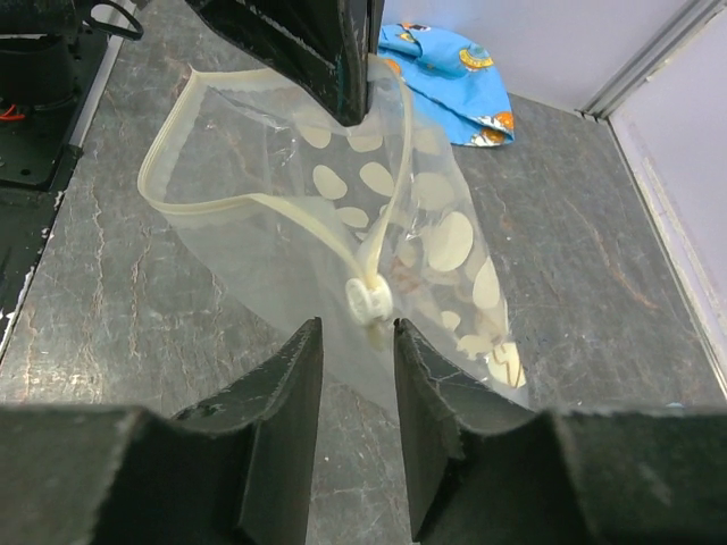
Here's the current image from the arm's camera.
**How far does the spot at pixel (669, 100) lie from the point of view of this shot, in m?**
0.682 m

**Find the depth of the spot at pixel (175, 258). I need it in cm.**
35.6 cm

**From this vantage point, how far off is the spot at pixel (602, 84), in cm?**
75.7 cm

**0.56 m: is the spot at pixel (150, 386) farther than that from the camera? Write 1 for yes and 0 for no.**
0

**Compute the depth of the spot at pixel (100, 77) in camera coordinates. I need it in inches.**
16.3 in

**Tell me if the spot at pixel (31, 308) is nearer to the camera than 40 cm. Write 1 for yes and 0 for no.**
1

